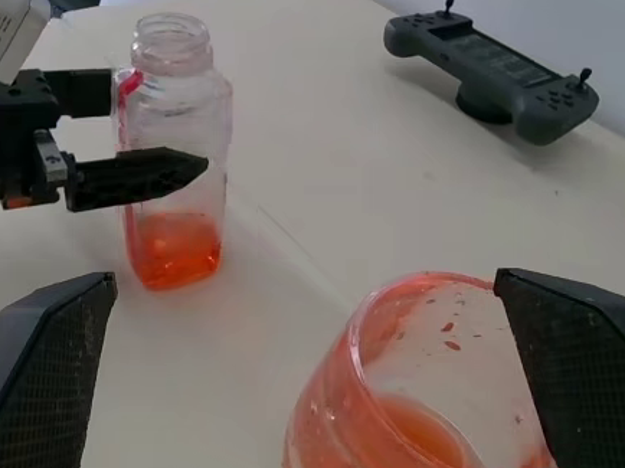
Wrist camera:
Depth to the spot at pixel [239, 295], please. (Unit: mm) That's 350 mm.
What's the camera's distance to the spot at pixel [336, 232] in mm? The camera is 412 mm from the spot at pixel [336, 232].
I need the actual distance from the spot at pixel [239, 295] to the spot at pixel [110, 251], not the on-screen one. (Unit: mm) Around 90 mm, point to point.
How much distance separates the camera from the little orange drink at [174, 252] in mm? It's roughly 322 mm from the lens.
